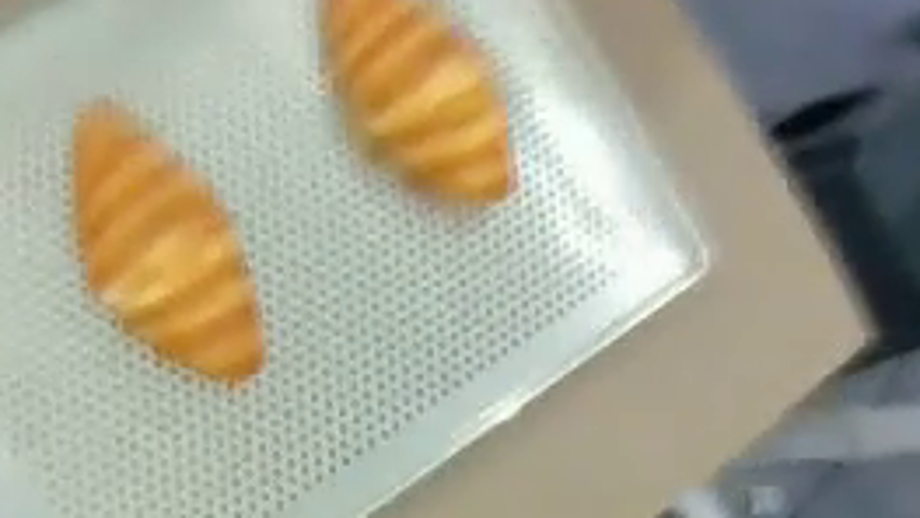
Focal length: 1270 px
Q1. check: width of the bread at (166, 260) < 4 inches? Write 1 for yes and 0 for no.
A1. 1

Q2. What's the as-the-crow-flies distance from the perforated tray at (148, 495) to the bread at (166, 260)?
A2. Estimated: 4.5 inches.

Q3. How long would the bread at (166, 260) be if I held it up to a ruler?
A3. Around 5.0 inches, longest side.

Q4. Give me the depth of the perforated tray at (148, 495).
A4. 23.9 inches.

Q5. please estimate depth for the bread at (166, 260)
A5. Close to 22.6 inches.

